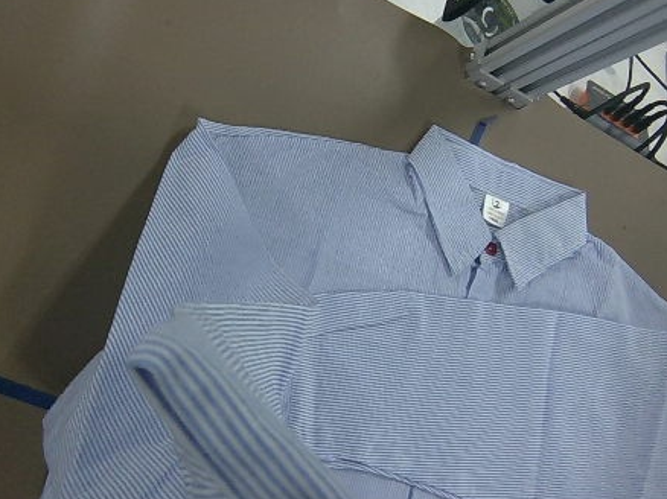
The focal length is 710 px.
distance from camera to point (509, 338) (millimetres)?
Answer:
Roughly 618 millimetres
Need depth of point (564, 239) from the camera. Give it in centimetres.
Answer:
Roughly 64.4 centimetres
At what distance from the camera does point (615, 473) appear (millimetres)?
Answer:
Roughly 645 millimetres
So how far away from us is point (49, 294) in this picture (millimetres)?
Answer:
Roughly 471 millimetres
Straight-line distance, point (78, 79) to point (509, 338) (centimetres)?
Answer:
Roughly 40.6 centimetres
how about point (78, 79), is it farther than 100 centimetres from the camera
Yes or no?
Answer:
No
